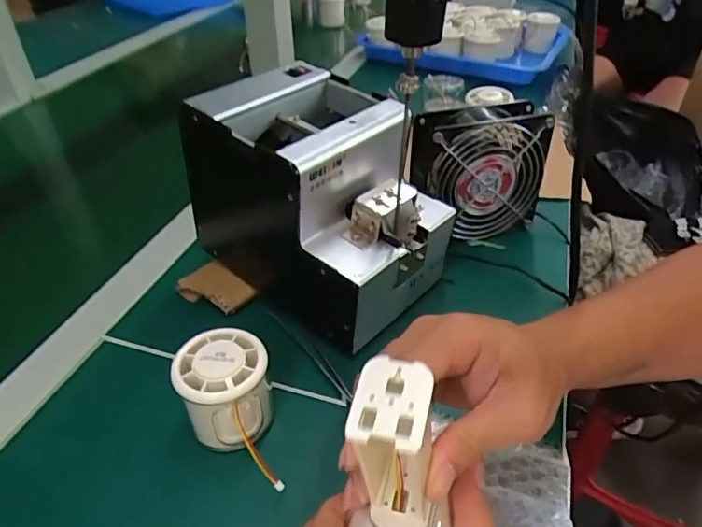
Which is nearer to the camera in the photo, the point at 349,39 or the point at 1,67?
the point at 1,67

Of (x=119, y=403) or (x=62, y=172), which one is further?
(x=62, y=172)

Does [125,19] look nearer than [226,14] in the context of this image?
Yes

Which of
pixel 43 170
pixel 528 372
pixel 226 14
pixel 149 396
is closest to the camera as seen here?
pixel 528 372

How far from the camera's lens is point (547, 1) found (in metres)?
1.488

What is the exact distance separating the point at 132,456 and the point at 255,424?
0.099 meters

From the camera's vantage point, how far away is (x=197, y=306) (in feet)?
1.471

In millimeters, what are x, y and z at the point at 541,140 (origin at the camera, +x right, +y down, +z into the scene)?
(172, -110, 480)

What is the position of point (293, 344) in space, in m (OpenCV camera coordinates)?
(-0.044, 0.062, 0.408)

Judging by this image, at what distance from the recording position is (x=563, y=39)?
1.012 meters

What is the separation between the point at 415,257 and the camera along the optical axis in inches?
15.84

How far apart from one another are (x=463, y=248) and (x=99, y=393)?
33.6 cm

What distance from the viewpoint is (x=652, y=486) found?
1.074m

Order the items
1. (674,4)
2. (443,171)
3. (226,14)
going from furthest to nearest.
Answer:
(674,4) > (226,14) > (443,171)

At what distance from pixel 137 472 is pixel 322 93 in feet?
1.036

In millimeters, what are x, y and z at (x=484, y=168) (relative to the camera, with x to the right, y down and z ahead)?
(119, -85, 478)

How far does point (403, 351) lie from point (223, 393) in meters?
0.116

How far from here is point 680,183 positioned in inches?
35.68

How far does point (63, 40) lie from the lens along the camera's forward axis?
1.140 meters

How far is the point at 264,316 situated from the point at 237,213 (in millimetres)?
139

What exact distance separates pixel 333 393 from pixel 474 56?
2.449 feet

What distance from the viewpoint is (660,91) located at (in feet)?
5.236

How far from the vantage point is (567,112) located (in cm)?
81.2
